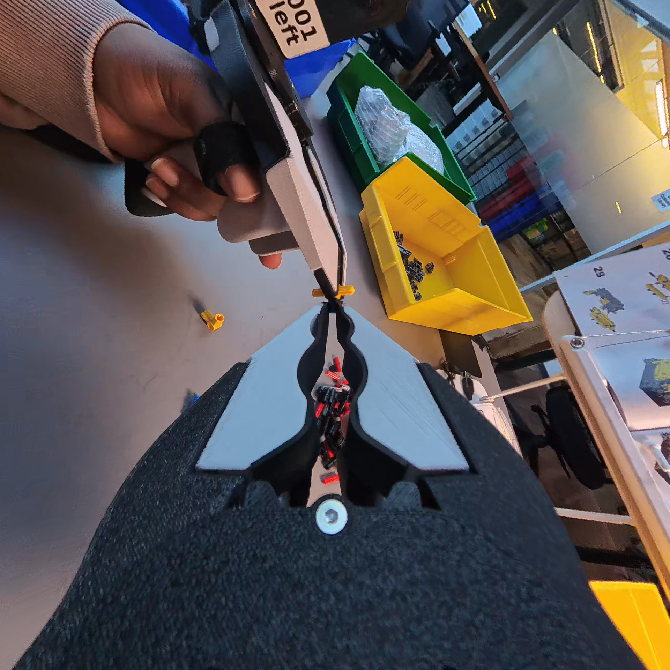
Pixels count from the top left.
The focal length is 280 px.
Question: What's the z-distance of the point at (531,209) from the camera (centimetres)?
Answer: Around 412.2 centimetres

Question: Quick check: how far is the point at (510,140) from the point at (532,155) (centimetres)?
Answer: Around 64.7 centimetres

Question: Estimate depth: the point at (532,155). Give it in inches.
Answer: Around 161.6 inches

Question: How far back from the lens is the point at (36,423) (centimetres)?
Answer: Around 14.1 centimetres

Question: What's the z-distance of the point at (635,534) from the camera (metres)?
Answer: Around 3.069 metres

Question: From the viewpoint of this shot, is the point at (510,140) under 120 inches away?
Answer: Nope

